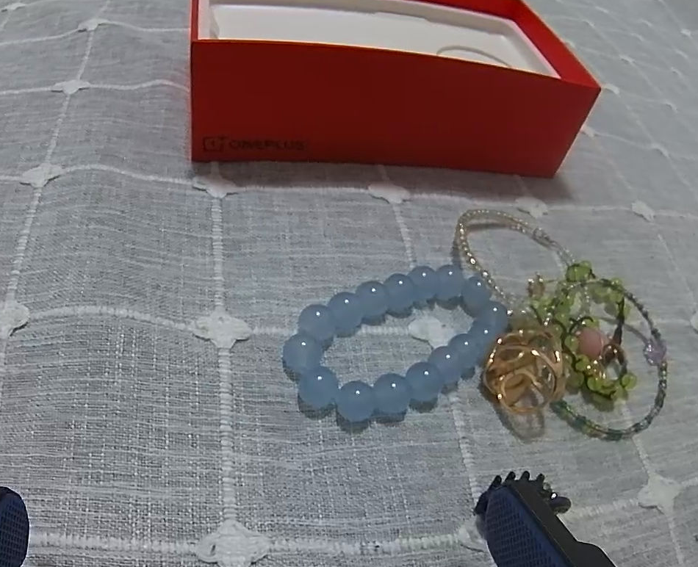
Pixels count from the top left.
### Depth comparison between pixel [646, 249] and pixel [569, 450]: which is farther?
The farther one is pixel [646, 249].

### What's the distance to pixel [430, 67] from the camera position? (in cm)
The camera is 19.3 centimeters from pixel [430, 67].

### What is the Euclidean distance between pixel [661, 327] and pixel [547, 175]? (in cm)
About 9.4 centimeters, straight-line.

